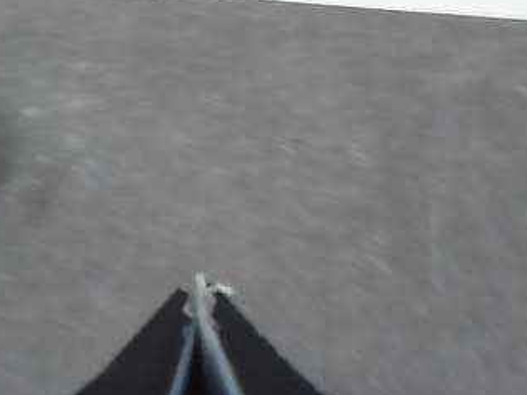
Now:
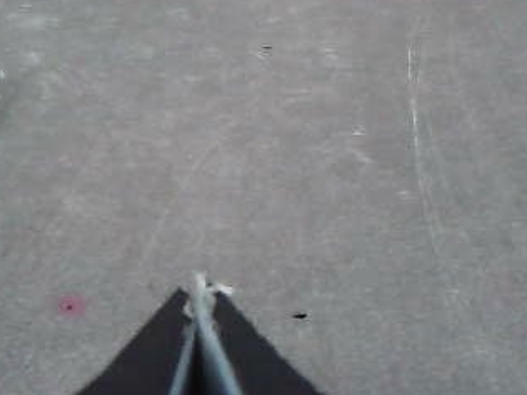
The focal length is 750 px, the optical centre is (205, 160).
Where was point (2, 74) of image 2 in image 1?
[45, 159]
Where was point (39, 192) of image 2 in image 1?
[72, 287]
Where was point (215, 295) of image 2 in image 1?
on the gripper
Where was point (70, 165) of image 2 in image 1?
[103, 260]
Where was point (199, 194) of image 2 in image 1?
hidden
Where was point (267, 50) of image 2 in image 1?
[296, 144]
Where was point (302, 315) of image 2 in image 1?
out of view
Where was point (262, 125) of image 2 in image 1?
[286, 226]
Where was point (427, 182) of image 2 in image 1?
[442, 297]
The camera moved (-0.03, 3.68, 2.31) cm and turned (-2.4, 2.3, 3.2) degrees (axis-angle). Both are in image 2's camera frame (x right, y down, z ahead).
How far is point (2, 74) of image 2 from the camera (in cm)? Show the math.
In image 1: (45, 159)
Lens distortion: small
Corrected for the turn = (45, 159) rotated by (2.4, -2.3, -3.2) degrees = (12, 137)
Shift in y = 137 - 74 = 63 px
Pixels from centre = 137 - 160 = -23 px
Depth = (focal length * move down - pixels from centre * move ahead) / shift = (750 * 3.68 - (-23) * 2.31) / 63 = (2760 - (-53.13)) / 63 = 2813.13 / 63 = 44.7 cm
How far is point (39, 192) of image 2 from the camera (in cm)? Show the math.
In image 1: (72, 287)
Lens distortion: small
Corrected for the turn = (72, 287) rotated by (2.4, -2.3, -3.2) degrees = (48, 264)
Shift in y = 264 - 192 = 72 px
Pixels from centre = 264 - 160 = 104 px
Depth = (focal length * move down - pixels from centre * move ahead) / shift = (750 * 3.68 - 104 * 2.31) / 72 = (2760 - 240.24) / 72 = 2519.76 / 72 = 35.0 cm
